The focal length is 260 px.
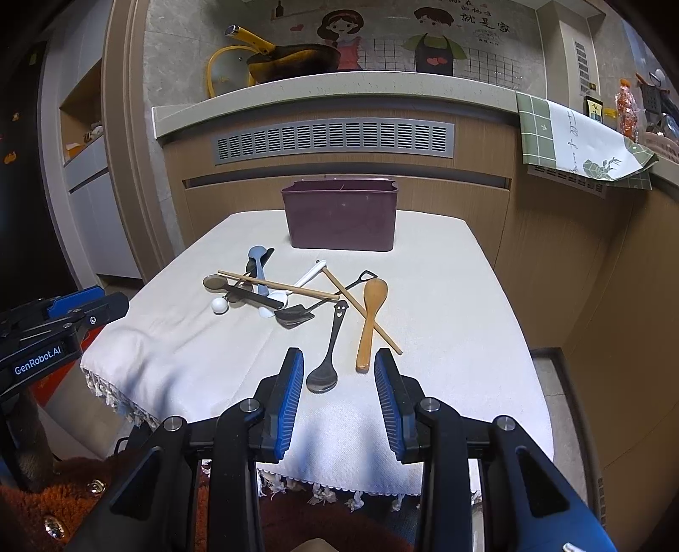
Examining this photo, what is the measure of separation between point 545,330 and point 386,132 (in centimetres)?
78.9

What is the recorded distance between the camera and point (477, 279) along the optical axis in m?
0.35

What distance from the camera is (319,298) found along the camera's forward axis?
1.102ft

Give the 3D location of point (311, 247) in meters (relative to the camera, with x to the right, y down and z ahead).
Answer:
(-0.046, -0.070, 0.451)

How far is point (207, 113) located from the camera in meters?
0.49

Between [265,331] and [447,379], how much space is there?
0.664 feet

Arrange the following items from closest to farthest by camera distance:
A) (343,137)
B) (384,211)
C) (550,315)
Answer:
(384,211), (343,137), (550,315)

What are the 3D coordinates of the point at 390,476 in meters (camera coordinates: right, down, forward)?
(0.039, 0.140, 0.155)

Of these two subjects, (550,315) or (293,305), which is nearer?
(293,305)

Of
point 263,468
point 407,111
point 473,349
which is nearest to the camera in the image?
point 263,468

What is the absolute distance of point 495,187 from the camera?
498mm

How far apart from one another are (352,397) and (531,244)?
0.62 meters

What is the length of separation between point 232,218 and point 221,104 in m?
0.31

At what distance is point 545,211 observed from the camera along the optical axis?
0.48 meters

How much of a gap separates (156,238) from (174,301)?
0.44m

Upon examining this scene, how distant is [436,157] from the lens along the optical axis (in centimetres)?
49.4

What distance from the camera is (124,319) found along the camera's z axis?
12.23 inches

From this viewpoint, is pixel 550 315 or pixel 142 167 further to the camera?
pixel 550 315

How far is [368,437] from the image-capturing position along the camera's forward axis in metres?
0.18

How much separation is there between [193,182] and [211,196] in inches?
3.28

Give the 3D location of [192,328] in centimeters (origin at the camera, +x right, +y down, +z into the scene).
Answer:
(-18.6, 5.1, 29.5)

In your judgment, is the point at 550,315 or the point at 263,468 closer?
the point at 263,468

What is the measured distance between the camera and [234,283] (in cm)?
37.8
